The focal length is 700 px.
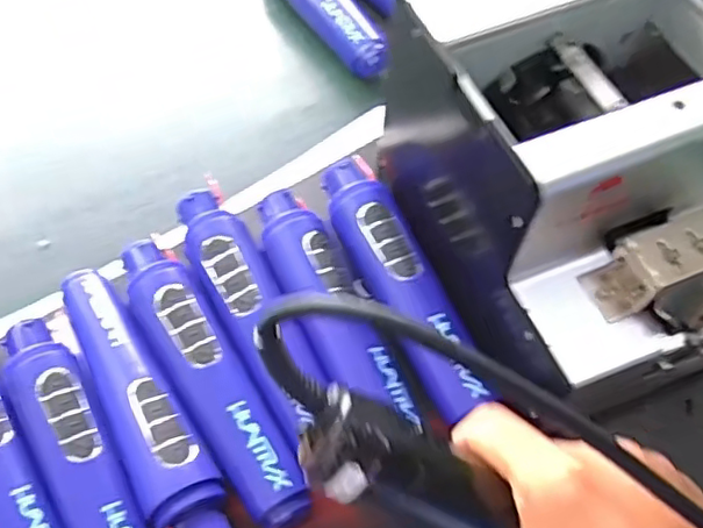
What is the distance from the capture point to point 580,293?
0.33 meters

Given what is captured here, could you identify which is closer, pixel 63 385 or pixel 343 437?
pixel 343 437

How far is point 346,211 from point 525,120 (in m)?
0.11

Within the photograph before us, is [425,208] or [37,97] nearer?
[425,208]

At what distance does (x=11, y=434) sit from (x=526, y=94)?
0.31 metres

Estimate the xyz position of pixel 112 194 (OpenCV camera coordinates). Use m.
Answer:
(-0.162, -0.047, 0.462)

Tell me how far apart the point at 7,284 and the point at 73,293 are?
0.241 ft

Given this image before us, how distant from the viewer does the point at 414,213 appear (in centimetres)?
40.0

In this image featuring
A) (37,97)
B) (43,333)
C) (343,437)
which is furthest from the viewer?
(37,97)

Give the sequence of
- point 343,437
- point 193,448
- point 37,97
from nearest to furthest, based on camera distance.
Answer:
point 343,437 < point 193,448 < point 37,97

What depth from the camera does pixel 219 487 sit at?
325 millimetres

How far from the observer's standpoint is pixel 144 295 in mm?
374

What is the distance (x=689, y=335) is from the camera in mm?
321

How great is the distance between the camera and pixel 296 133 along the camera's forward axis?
50.4cm

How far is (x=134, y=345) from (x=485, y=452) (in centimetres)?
19.1

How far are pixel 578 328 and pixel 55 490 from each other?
25.1cm

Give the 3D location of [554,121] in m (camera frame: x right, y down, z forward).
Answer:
(0.104, -0.074, 0.377)

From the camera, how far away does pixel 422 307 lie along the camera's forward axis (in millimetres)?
373

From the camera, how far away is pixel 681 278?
30.4 cm

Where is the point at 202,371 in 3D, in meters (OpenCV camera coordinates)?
(-0.076, 0.055, 0.349)

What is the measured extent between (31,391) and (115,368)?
0.04m

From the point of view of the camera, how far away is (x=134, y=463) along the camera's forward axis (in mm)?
329
